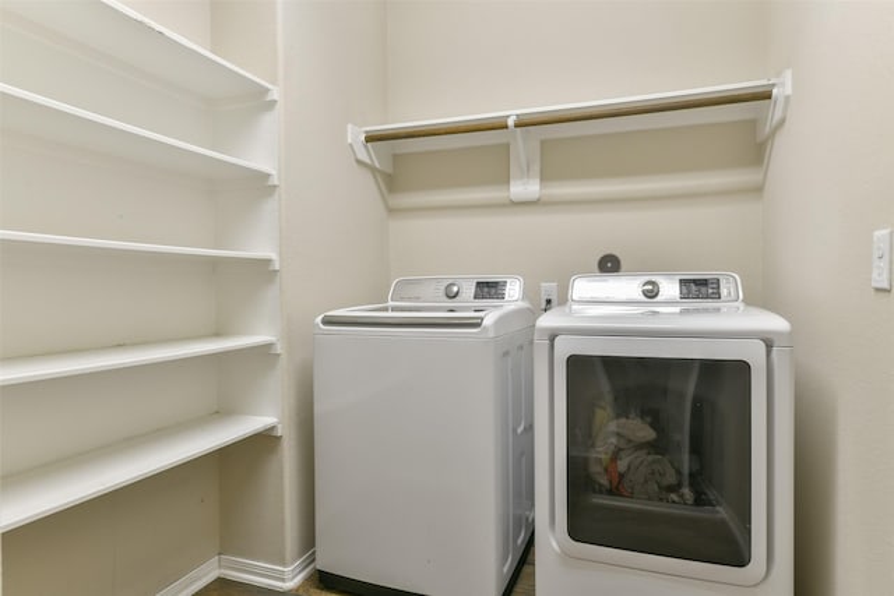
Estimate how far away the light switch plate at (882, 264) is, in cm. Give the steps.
Edge pixels: (883, 229), (880, 291)
Physical size ≈ 12.3 cm
Size in the image = √((883 - 880)² + (291 - 229)²) = 62 px
Focal length ≈ 500 px
Depth = focal length · physical size / size in the image = 500 · 12.3 / 62 = 99.2 cm
